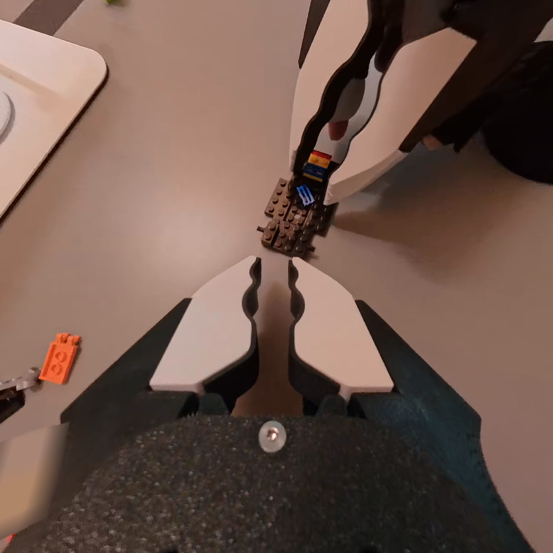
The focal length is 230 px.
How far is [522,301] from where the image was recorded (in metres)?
0.162

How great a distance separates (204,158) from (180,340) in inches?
6.69

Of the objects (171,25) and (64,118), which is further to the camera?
(171,25)

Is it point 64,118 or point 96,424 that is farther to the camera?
point 64,118

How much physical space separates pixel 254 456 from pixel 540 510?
0.205 metres

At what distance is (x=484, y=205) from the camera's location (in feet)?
0.589

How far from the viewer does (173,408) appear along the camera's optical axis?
0.187 ft

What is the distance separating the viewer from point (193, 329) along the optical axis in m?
0.079

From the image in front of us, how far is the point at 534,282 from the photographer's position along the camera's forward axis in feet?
0.541

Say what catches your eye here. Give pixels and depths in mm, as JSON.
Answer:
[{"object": "bench", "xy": [179, 179], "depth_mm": 189}]

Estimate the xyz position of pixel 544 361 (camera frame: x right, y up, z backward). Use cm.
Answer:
(17.6, -5.6, -15.3)

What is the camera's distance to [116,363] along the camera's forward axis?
0.067 meters

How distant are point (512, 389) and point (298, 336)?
0.554ft

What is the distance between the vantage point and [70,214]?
0.597ft

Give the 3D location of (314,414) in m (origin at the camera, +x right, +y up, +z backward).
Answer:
(0.024, -0.087, -0.147)

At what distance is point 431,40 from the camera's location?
0.094m

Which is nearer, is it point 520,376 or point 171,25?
point 520,376
